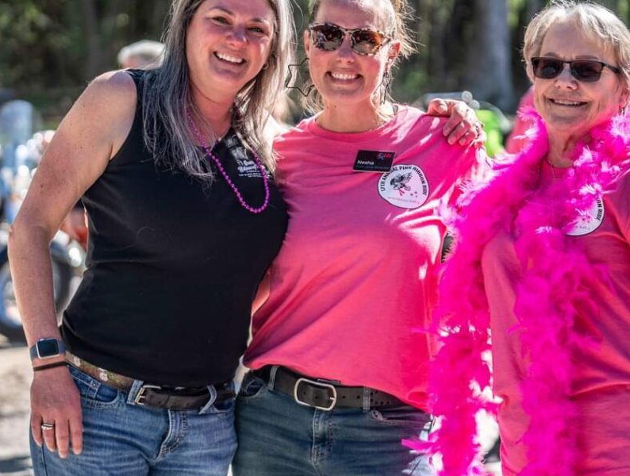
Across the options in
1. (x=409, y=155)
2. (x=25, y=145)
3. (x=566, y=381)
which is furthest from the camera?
(x=25, y=145)

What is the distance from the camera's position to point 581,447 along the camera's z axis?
8.34ft

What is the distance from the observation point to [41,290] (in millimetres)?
2733

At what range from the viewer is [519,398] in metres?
2.64

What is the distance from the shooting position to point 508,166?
2951 mm

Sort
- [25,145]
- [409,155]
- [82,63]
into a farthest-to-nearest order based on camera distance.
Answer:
1. [82,63]
2. [25,145]
3. [409,155]

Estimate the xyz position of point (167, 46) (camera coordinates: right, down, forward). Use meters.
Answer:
(-0.39, -0.51, 2.94)

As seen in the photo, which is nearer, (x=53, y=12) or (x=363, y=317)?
(x=363, y=317)

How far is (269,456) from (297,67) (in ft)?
3.86

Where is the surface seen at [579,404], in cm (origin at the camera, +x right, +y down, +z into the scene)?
(61, 39, 256)

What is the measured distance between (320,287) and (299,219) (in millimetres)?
192

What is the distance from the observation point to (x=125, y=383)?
2.71 m

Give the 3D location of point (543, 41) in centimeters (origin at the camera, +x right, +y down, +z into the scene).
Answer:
(57, -49, 273)

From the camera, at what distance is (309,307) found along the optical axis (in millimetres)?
2900

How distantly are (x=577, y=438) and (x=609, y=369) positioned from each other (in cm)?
18

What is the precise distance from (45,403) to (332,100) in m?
1.10

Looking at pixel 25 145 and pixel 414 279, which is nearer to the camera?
pixel 414 279

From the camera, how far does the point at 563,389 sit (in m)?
2.54

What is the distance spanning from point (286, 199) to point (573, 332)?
87cm

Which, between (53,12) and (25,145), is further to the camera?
(53,12)

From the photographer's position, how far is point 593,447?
8.27 feet

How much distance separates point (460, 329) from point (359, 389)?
0.31 metres

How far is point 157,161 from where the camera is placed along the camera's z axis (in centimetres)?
274
